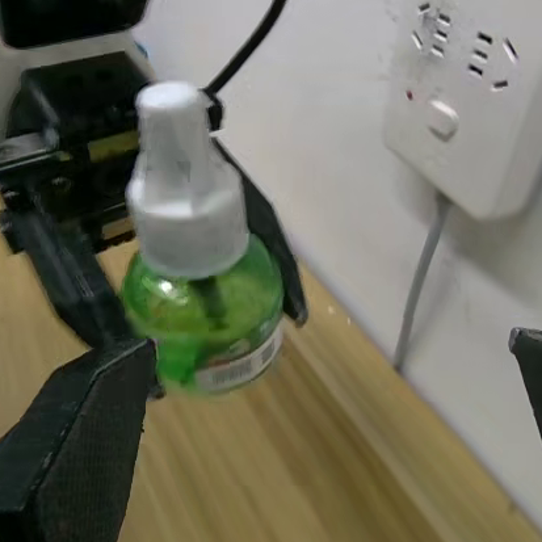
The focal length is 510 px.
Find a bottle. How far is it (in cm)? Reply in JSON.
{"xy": [204, 290], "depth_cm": 12.3}
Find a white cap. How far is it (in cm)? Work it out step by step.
Position in the image: (183, 190)
Endpoints: (168, 83), (196, 279)
Size in pixels = √((196 - 168)² + (279 - 83)²) = 198 px
True size ≈ 4.4 cm
Distance = focal length × true size / size in pixels = 510 × 4.4 / 198 = 11.3 cm
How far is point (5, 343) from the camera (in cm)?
38.7
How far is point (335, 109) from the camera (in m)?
0.351
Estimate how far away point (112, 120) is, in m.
0.145
